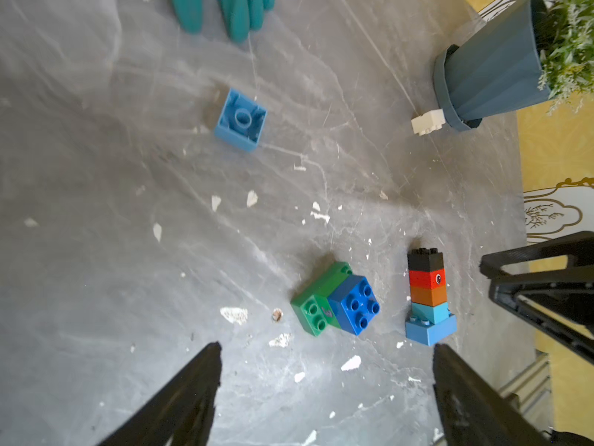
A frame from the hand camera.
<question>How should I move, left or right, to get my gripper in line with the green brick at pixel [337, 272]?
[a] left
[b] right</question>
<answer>b</answer>
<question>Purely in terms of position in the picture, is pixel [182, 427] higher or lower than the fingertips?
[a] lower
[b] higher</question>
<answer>a</answer>
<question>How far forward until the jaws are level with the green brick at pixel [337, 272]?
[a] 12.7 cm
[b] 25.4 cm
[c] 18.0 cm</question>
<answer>a</answer>
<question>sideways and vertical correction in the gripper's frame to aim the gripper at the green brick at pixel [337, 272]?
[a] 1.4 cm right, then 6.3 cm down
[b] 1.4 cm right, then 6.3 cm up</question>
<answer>a</answer>
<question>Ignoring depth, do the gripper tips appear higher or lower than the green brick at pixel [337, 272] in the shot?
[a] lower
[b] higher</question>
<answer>a</answer>
